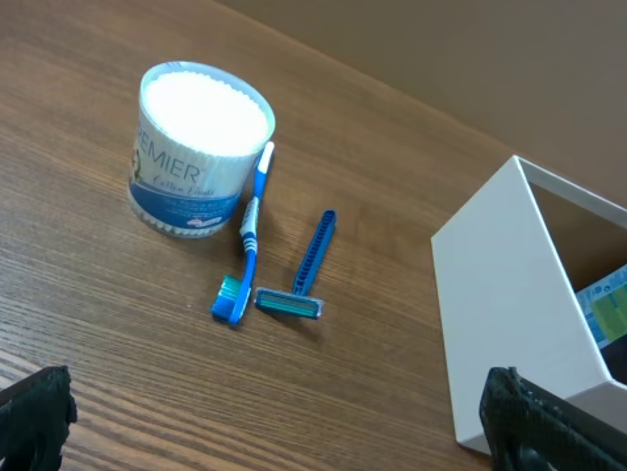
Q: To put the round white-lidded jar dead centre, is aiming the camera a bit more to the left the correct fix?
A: yes
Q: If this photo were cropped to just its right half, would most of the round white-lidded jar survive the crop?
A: no
